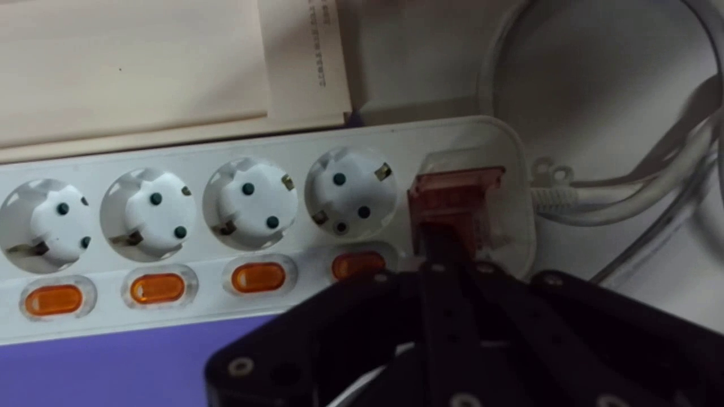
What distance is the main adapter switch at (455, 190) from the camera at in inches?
About 6.8 inches from the camera.

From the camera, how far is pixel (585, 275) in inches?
Somewhere near 8.5 inches.

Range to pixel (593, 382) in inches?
Roughly 2.9 inches.

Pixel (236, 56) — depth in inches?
Pixel (236, 56) sits about 8.4 inches away.

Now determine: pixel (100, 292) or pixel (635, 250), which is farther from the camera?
Looks like pixel (635, 250).

